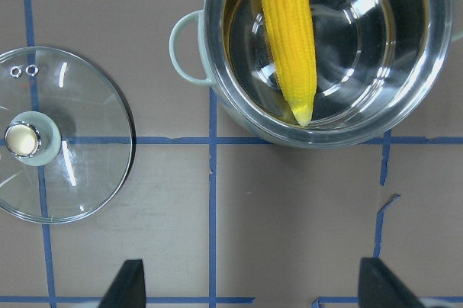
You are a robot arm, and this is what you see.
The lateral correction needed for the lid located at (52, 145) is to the left.
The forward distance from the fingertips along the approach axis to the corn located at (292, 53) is 0.251 meters.
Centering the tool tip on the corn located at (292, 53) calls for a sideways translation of 0.054 meters right.
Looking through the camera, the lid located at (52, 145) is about 0.455 meters away.
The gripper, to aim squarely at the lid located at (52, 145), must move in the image up.
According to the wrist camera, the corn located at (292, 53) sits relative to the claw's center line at 0.126 meters up.
